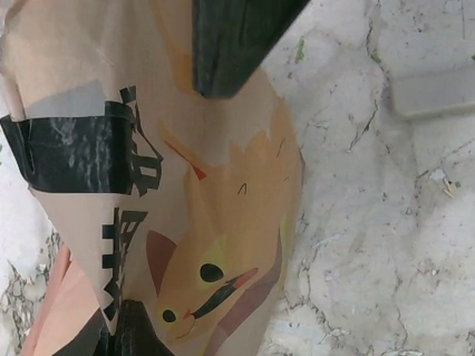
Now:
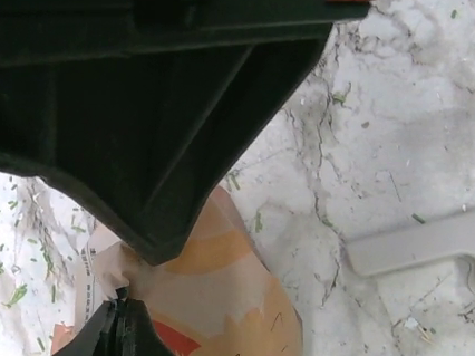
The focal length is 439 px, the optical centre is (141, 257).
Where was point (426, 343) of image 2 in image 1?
[447, 196]
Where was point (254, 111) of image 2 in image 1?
moved
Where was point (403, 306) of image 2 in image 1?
[434, 156]
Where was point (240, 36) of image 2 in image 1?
moved
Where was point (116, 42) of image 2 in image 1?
moved
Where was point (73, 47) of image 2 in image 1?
moved
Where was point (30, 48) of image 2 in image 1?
moved
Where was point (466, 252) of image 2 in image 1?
out of view
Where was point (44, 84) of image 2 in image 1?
moved
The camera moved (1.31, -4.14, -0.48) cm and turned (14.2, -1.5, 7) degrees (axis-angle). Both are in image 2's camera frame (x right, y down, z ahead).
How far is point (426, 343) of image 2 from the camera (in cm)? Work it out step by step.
In image 1: (447, 196)
Lens distortion: too large to triangulate
Depth by eye ≈ 23.3 cm
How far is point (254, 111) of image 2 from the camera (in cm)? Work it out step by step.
In image 1: it moved, so can't triangulate
Depth by eye ≈ 10.1 cm
